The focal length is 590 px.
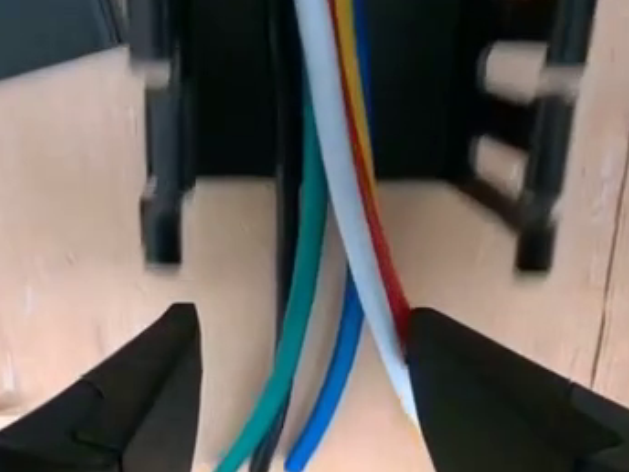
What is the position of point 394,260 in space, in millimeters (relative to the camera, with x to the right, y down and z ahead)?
(16, 5, 125)

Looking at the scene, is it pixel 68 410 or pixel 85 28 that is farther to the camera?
pixel 85 28

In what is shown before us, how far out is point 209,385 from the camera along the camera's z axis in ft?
0.42

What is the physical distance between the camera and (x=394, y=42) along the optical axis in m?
0.10

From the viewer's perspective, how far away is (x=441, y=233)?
0.408ft

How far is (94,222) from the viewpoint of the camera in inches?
4.53

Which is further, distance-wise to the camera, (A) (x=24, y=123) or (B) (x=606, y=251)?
(B) (x=606, y=251)

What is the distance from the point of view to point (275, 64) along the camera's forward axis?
0.10 metres

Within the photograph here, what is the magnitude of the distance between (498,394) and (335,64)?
0.169ft

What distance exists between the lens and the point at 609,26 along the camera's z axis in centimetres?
11.6

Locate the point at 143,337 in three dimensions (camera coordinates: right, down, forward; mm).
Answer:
(-26, 15, 87)

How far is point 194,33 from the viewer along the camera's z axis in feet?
0.33

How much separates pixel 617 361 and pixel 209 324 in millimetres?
91

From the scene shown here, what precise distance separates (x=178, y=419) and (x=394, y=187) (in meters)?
0.06

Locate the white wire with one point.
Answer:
[392, 348]

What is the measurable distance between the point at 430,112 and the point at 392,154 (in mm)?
10

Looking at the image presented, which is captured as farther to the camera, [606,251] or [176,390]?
[606,251]

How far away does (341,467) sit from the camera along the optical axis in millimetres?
138
